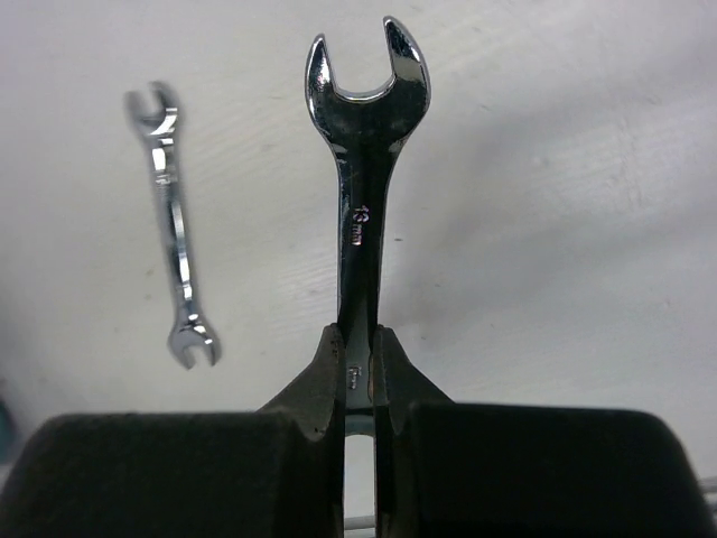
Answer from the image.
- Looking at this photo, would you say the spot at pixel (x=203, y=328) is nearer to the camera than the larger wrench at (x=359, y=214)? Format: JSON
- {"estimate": false}
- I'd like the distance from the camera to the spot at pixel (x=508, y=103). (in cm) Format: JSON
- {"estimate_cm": 16.9}
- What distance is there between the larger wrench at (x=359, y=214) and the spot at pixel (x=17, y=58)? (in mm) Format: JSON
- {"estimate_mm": 211}
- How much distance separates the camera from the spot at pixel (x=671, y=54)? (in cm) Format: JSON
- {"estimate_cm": 15.2}
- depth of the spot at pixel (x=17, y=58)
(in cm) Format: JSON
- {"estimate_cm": 21.1}
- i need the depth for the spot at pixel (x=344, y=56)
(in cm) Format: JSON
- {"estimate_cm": 17.7}
